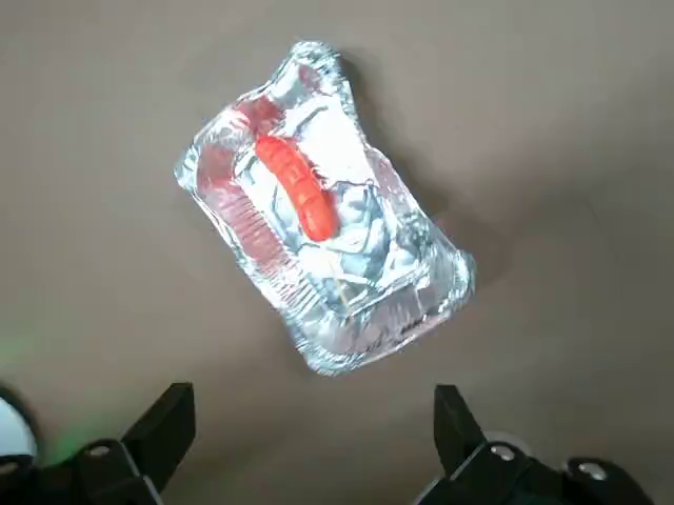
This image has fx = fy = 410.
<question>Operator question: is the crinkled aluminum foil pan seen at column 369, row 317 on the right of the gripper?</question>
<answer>Yes.</answer>
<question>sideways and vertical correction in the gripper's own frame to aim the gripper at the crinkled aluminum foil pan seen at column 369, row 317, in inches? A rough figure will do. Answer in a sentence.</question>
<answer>The sideways and vertical offset from the gripper's axis to the crinkled aluminum foil pan seen at column 369, row 317 is 1 in to the right and 1 in down.</answer>
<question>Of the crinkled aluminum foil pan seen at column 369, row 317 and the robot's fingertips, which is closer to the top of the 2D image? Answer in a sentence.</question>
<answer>The crinkled aluminum foil pan seen at column 369, row 317 is nearer the top of the 2D image than the robot's fingertips.</answer>
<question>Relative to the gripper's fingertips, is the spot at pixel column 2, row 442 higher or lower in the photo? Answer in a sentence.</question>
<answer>In the photo, the spot at pixel column 2, row 442 appears lower than the gripper's fingertips.</answer>
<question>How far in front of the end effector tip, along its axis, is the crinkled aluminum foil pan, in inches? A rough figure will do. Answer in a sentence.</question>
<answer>The approach depth from the fingertips to the crinkled aluminum foil pan is about 8 in.</answer>
